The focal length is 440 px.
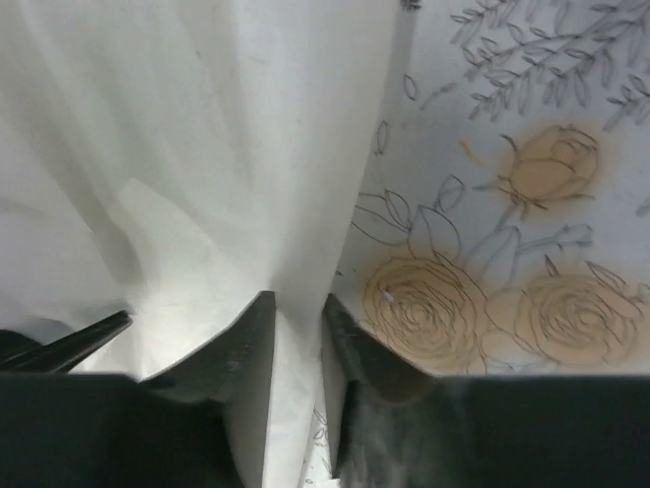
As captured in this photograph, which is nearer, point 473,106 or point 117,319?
point 473,106

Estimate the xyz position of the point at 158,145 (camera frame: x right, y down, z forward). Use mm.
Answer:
(-62, -37, 160)

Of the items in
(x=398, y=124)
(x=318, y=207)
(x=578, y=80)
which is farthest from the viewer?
(x=318, y=207)

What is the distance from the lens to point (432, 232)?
0.126 meters

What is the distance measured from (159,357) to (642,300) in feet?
0.600

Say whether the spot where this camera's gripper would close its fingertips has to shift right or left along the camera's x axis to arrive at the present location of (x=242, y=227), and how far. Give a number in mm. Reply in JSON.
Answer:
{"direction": "left", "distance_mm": 21}

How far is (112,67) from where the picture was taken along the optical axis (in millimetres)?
155

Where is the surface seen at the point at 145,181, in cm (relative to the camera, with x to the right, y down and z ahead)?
(-7.1, -2.5, 17.0)

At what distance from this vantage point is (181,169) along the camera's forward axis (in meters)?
0.160

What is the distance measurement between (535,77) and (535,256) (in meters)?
0.043

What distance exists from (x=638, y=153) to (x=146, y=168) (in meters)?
0.153

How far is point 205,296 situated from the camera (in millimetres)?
178

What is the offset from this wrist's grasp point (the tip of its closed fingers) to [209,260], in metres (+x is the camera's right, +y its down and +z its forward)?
(-0.036, -0.013, 0.021)

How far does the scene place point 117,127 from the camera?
0.543 feet

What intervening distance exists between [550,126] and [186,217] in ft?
0.409

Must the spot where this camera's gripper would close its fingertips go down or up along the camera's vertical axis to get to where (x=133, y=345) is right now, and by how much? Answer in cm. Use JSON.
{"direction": "down", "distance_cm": 2.7}

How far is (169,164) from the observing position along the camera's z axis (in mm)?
161

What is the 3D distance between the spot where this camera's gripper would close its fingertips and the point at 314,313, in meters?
0.013

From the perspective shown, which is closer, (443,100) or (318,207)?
(443,100)

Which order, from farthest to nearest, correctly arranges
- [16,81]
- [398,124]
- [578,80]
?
[16,81] > [398,124] > [578,80]

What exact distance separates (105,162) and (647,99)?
176 millimetres

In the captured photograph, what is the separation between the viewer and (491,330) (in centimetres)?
12.7

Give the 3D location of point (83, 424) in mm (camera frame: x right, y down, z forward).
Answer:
(-17, 13, 30)

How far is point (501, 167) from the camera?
0.363 ft

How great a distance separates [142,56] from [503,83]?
11.7cm

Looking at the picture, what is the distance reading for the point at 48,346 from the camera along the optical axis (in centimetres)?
14.0

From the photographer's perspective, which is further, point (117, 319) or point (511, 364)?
point (117, 319)
